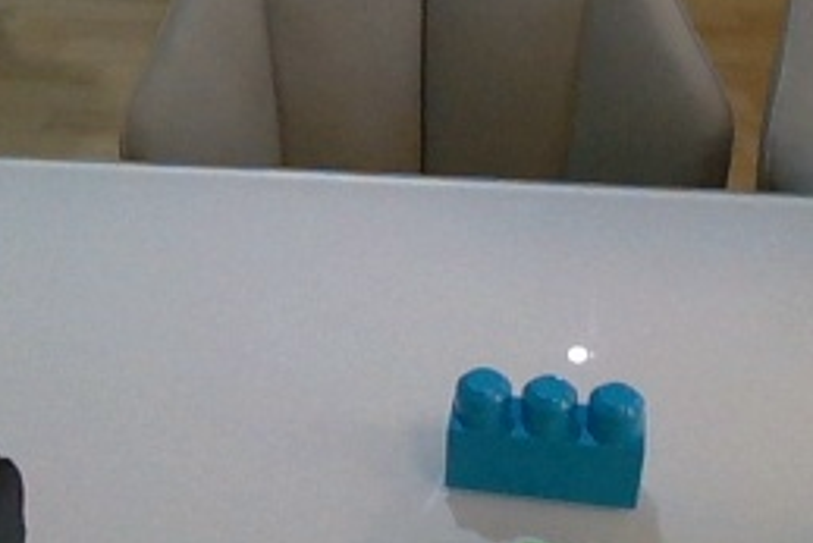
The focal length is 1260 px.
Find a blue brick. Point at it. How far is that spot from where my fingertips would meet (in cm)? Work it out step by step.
Where the fingertips would meet: at (524, 503), depth ≈ 10.2 cm
Blue brick: at (538, 444), depth ≈ 59.9 cm
Ahead = object depth − fingertip depth = 59.9 − 10.2 = 49.7 cm
Right of the fingertips ≈ 5.0 cm
Down from the fingertips ≈ 7.6 cm
Straight-line distance = √(ahead² + right² + down²) = √(49.7² + 5.0² + 7.6²) = 50.5 cm
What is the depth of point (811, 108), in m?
0.958
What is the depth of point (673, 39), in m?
0.955
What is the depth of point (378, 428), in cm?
66.8
